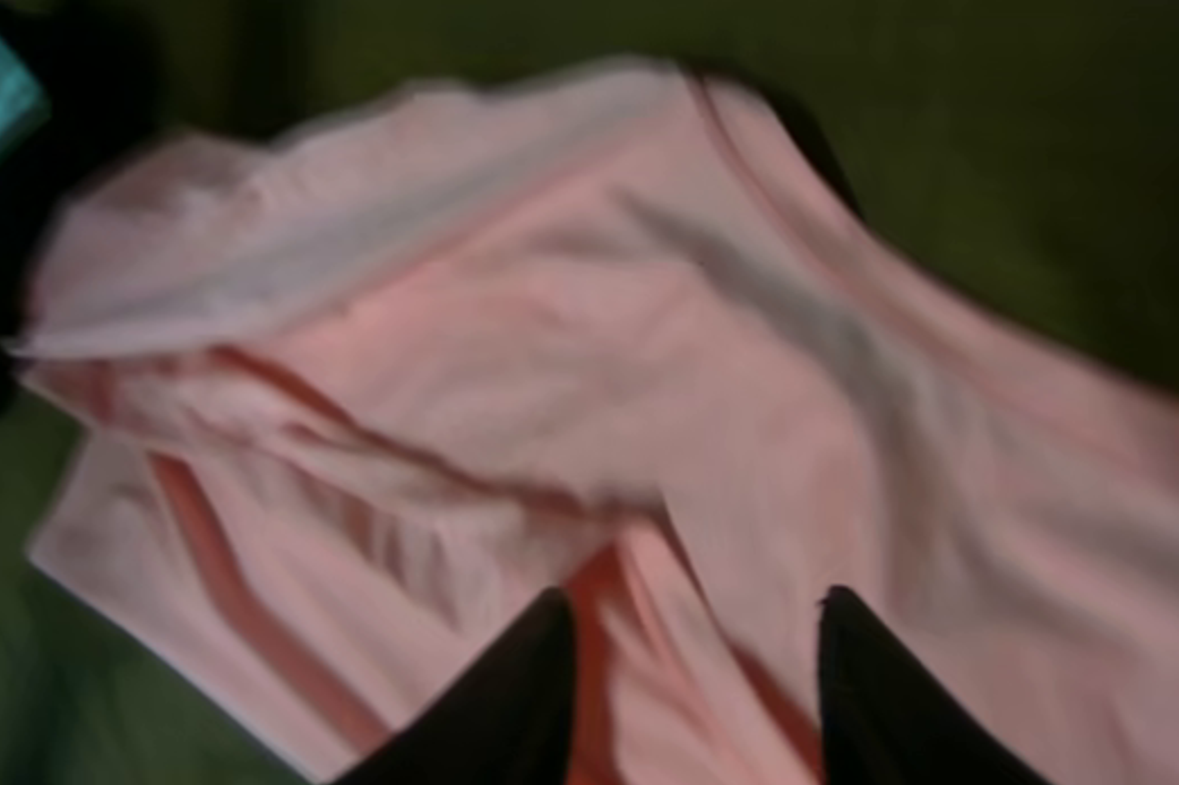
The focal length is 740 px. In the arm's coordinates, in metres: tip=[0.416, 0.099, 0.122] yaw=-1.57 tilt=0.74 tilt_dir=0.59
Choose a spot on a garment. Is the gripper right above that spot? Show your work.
Garment: at (480, 349)
Where the gripper would land: (904, 567)
Offset right in the picture ≈ -0.163 m
Offset up in the picture ≈ 0.078 m
Picture right, in the arm's axes = (cos(yaw), sin(yaw)) = (cos(-1.57), sin(-1.57)) = (0.001, -1.000)
Picture up, in the arm's axes = (-sin(yaw), cos(yaw)) = (1.000, 0.001)
Move = offset right × picture right + offset up × picture up = -0.163 × (0.001, -1.000) + 0.078 × (1.000, 0.001) = (0.078, 0.163) m
New position = tip + move = (0.416, 0.099) + (0.078, 0.163) = (0.494, 0.262) m
Distance to move = √(0.078² + 0.163²) = 0.181 m
Lined up (within 0.02 m)? 0.181 ≥ 0.02, so no
